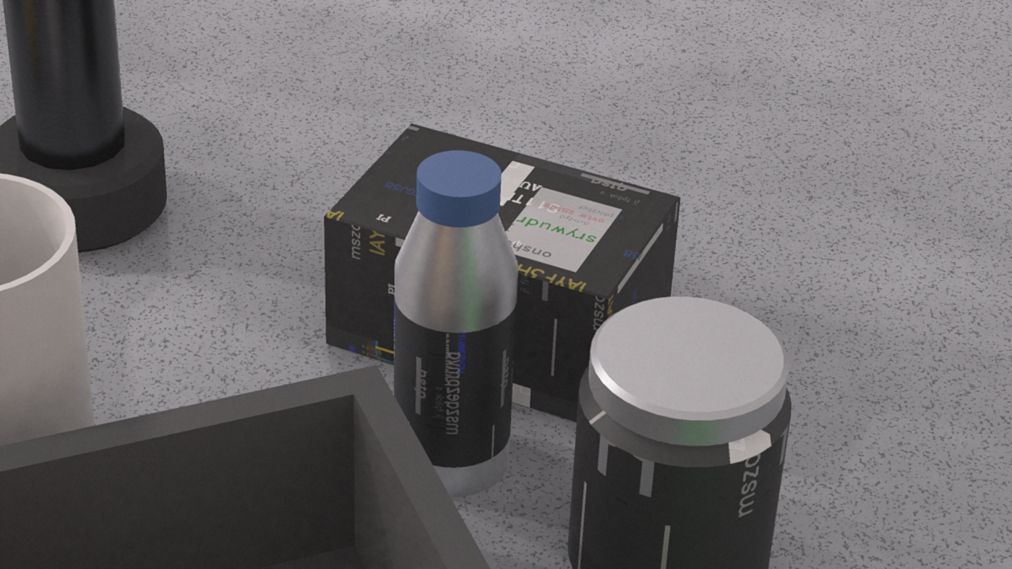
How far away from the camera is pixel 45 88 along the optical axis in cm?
91.5

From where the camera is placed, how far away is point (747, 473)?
737mm

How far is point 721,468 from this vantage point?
73.0 cm

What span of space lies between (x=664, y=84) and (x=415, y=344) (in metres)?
0.335

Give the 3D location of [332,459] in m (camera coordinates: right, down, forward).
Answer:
(-0.062, 0.062, 0.774)

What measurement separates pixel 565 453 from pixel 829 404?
114 mm

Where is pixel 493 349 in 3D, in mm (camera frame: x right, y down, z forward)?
(-5, 24, 794)

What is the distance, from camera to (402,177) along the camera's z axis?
2.913 ft

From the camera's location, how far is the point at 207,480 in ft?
2.484

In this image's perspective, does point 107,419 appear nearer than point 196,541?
No

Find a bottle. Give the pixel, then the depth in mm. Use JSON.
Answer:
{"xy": [457, 322], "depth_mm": 780}

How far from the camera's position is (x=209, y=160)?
101.3cm

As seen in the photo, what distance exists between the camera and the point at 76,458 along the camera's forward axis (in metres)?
0.730

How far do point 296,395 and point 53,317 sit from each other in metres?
0.089

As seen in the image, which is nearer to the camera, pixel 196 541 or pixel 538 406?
pixel 196 541

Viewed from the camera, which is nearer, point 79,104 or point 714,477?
point 714,477

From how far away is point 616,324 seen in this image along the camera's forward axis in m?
0.757

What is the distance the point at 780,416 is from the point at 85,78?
0.346 m
